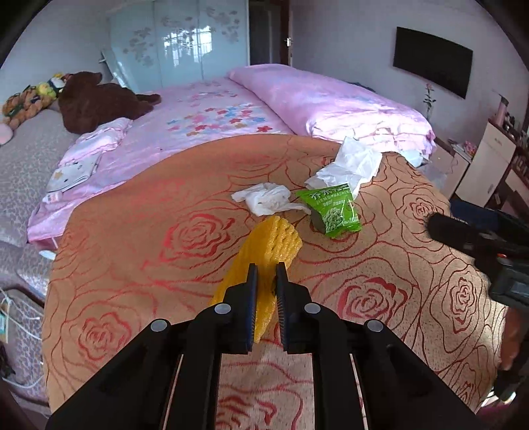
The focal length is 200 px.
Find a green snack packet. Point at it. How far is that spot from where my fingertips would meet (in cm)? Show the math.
Where the fingertips would meet: pixel (264, 274), depth ~ 13.1 cm
Green snack packet: pixel (331, 203), depth ~ 18.3 cm
Ahead = object depth - fingertip depth = 18.3 - 13.1 = 5.2 cm
Right of the fingertips ~ 6.3 cm
Down from the fingertips ~ -5.1 cm
Distance = sqrt(ahead**2 + right**2 + down**2) = sqrt(5.2**2 + 6.3**2 + (-5.1)**2) = 9.6 cm
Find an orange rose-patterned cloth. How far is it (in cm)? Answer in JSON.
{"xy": [149, 248], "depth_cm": 17.7}
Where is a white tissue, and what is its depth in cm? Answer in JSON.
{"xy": [265, 199], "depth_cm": 19.5}
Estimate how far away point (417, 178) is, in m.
0.280
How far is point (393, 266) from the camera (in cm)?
17.0
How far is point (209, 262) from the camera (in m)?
0.172
